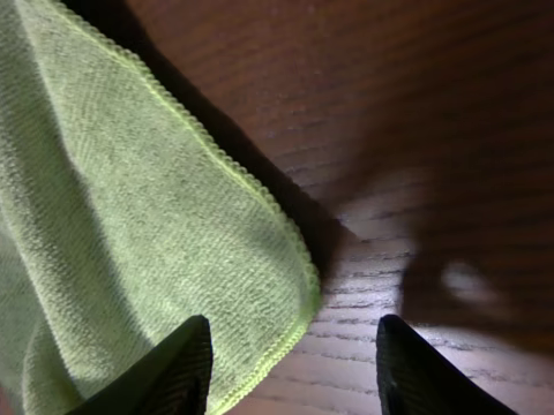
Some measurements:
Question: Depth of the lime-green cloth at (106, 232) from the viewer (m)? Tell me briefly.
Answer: About 0.14 m from the camera.

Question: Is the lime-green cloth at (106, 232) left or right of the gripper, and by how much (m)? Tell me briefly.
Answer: About 0.07 m left.

